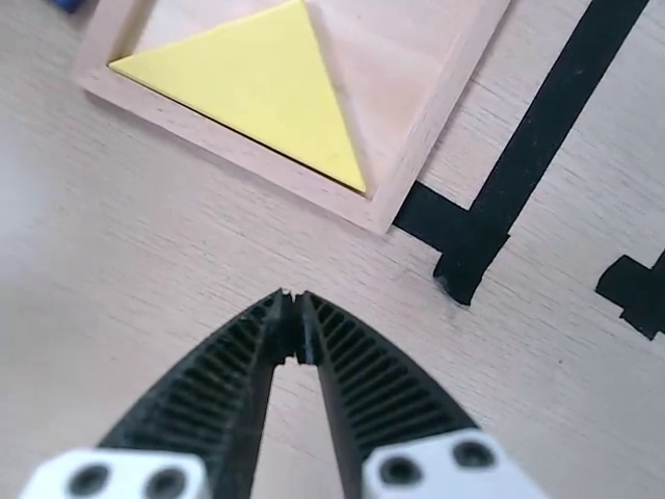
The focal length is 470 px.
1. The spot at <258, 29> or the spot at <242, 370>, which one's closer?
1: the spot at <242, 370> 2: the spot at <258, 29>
1
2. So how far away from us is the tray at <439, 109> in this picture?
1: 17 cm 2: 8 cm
1
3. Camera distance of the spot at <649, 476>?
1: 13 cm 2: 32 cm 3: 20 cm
3
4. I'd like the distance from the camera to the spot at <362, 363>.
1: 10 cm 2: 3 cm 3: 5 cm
1
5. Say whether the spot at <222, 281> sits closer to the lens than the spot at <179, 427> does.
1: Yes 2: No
2
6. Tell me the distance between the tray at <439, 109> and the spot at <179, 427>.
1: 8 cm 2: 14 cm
2
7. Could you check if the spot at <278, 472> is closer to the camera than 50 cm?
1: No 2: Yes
2
